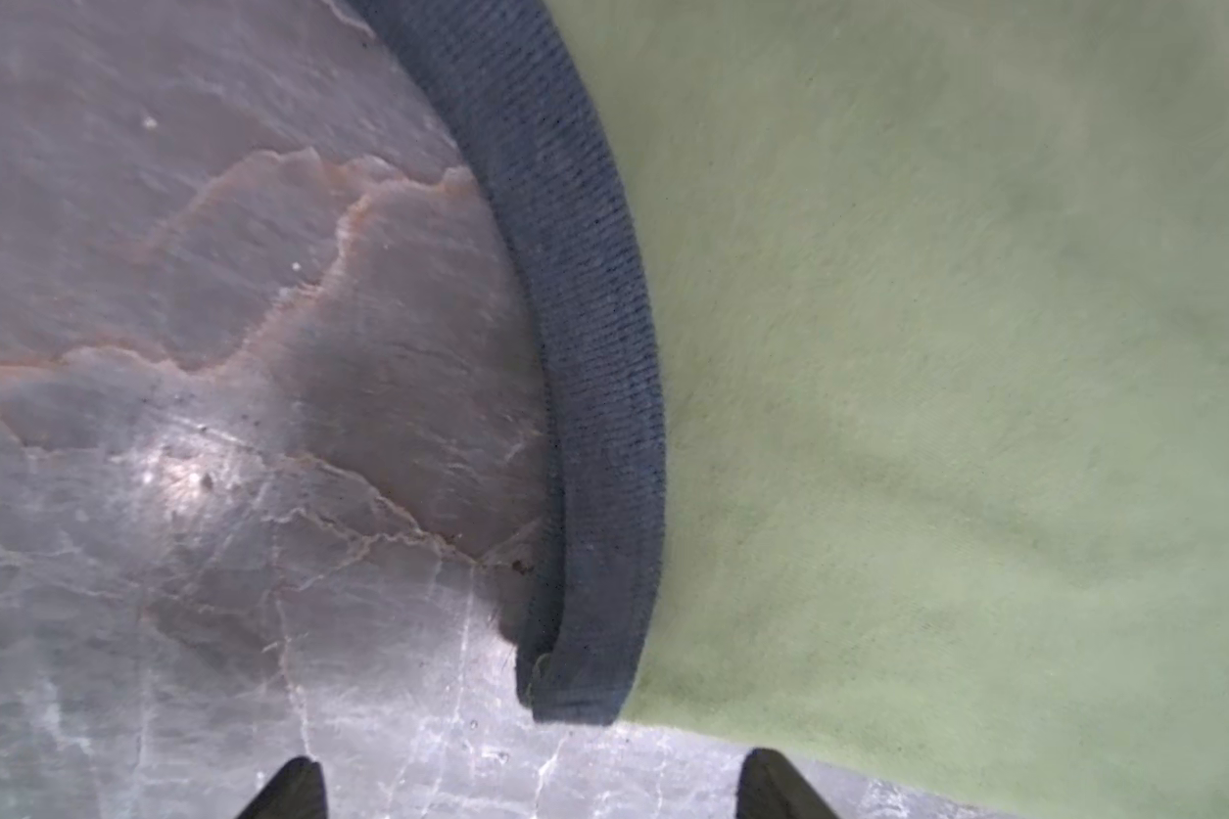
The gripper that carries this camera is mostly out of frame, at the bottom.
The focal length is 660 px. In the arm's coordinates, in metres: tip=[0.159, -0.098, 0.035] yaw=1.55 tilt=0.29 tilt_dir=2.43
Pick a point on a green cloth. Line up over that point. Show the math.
Green cloth: at (1047, 141)
Spot straight below the gripper: (496, 686)
Offset right in the picture ≈ 0.095 m
Offset up in the picture ≈ 0.091 m
Picture right, in the arm's axes = (cos(yaw), sin(yaw)) = (cos(1.55), sin(1.55)) = (0.021, 1.000)
Picture up, in the arm's axes = (-sin(yaw), cos(yaw)) = (-1.000, 0.021)
Move = offset right × picture right + offset up × picture up = 0.095 × (0.021, 1.000) + 0.091 × (-1.000, 0.021) = (-0.089, 0.097) m
Target = tip + move = (0.159, -0.098) + (-0.089, 0.097) = (0.070, -0.001) m
Distance to move = √((-0.089)² + 0.097²) = 0.132 m
Lined up to begin with (within 0.02 m)? 0.132 ≥ 0.02, so no
